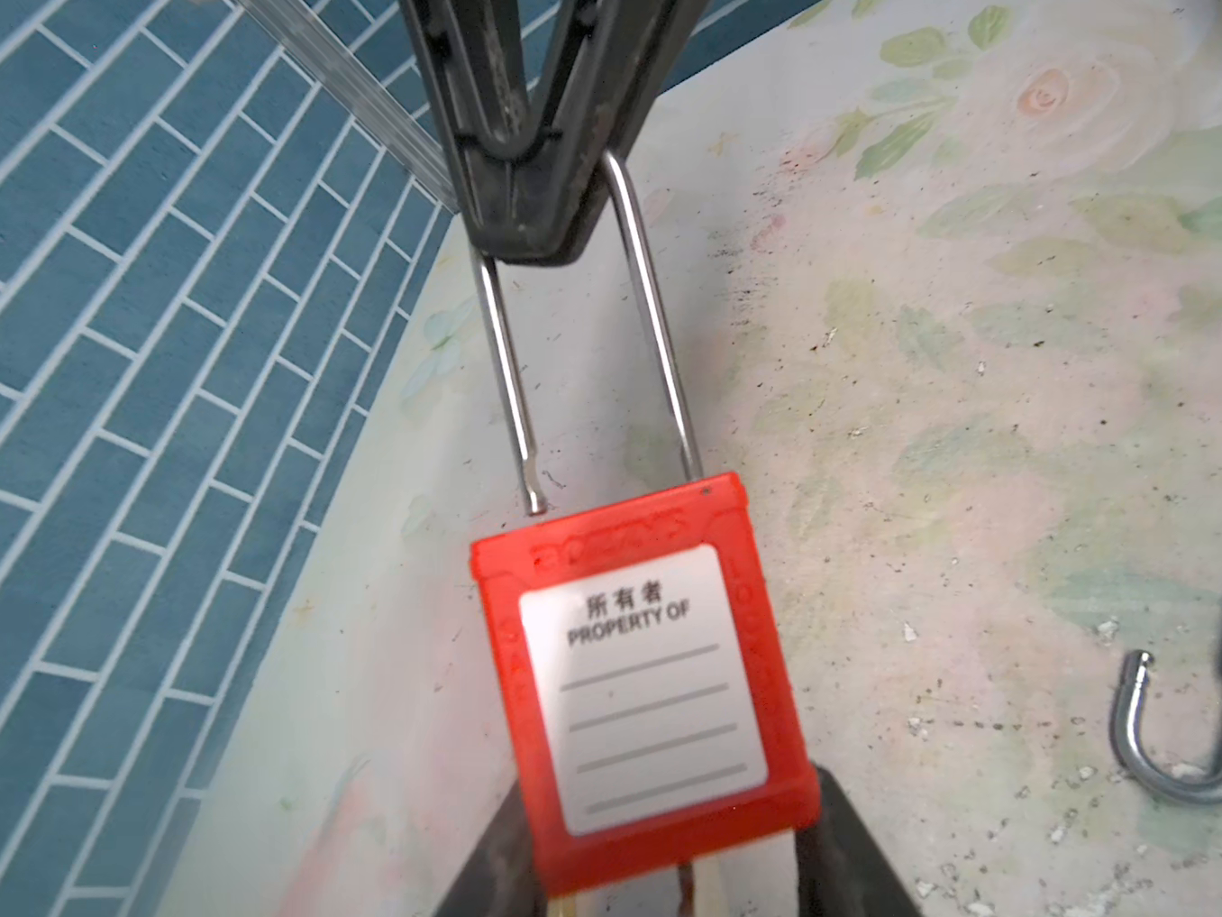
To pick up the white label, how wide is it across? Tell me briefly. The real-world width of the white label is close to 1.0 in.
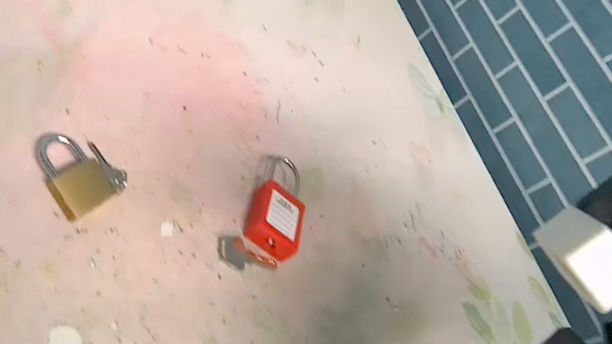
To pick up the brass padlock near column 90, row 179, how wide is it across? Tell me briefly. The real-world width of the brass padlock near column 90, row 179 is close to 1.5 in.
